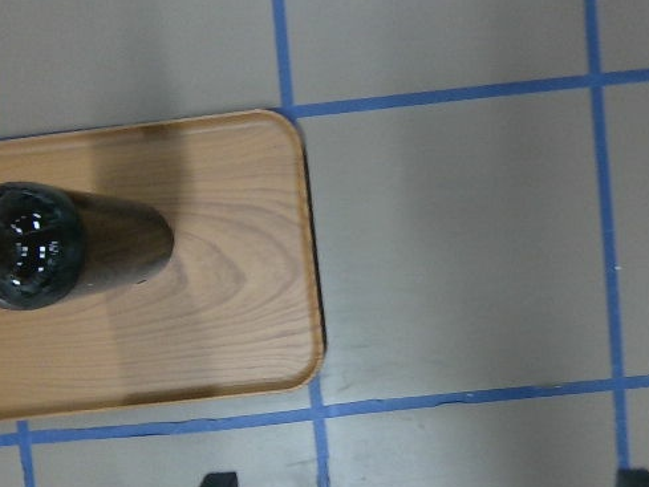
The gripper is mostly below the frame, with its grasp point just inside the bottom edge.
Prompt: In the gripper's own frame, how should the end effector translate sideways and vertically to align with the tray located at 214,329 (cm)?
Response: 14.2 centimeters to the left, 3.1 centimeters down.

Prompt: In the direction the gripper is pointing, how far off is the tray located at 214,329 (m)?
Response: Roughly 0.332 meters.

